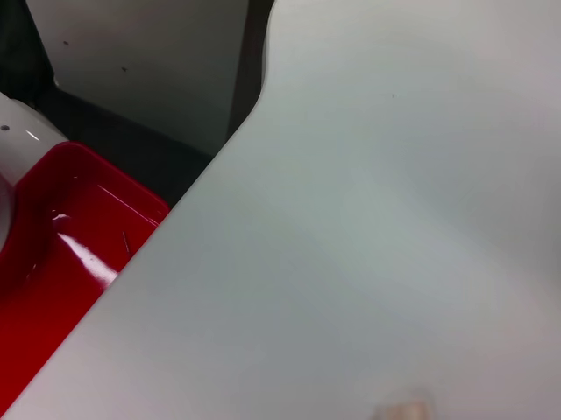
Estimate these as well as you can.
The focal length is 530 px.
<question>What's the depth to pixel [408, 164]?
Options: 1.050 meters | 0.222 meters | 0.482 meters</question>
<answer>0.222 meters</answer>
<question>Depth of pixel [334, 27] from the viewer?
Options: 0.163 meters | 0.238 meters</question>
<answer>0.238 meters</answer>
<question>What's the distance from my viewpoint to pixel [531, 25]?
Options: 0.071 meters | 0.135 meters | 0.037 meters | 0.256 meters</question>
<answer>0.256 meters</answer>
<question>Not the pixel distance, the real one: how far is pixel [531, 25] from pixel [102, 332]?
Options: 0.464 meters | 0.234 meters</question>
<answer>0.234 meters</answer>
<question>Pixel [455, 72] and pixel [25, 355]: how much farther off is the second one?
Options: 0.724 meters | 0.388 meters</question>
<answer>0.388 meters</answer>
